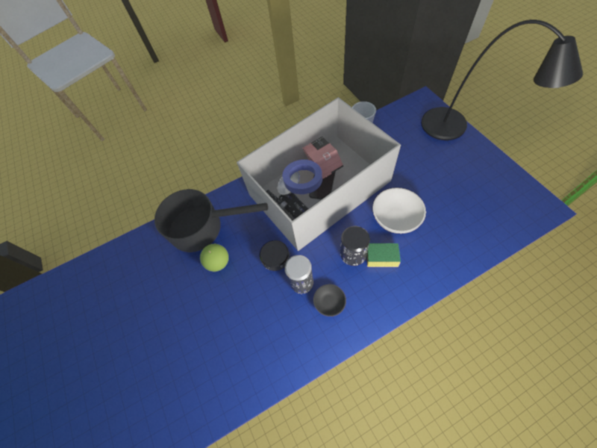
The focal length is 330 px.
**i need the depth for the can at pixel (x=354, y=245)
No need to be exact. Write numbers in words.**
eighty-four centimetres

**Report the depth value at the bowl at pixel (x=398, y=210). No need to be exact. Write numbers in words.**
one hundred centimetres

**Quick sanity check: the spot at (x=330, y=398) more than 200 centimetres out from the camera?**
no

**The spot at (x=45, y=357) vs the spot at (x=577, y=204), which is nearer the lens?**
the spot at (x=45, y=357)

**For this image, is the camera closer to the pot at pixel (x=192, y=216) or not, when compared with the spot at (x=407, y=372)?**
yes

